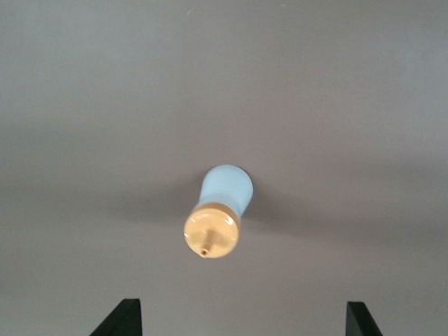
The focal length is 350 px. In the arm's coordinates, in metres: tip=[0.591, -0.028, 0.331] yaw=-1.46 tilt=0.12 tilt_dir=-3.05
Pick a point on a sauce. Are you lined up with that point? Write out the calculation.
Sauce: pixel (219, 207)
Where the gripper would land: (259, 167)
Offset right in the image ~ -0.037 m
Offset up in the image ~ -0.010 m
Image right, in the arm's axes = (cos(yaw), sin(yaw)) = (cos(-1.46), sin(-1.46)) = (0.111, -0.994)
Image up, in the arm's axes = (-sin(yaw), cos(yaw)) = (0.994, 0.111)
Move = offset right * image right + offset up * image up = -0.037 * (0.111, -0.994) + (-0.010) * (0.994, 0.111) = (-0.014, 0.036) m
Target = tip + move = (0.591, -0.028) + (-0.014, 0.036) = (0.577, 0.008) m
Distance to move = sqrt((-0.014)**2 + 0.036**2) = 0.039 m
Lined up (within 0.02 m)? 0.039 >= 0.02, so no
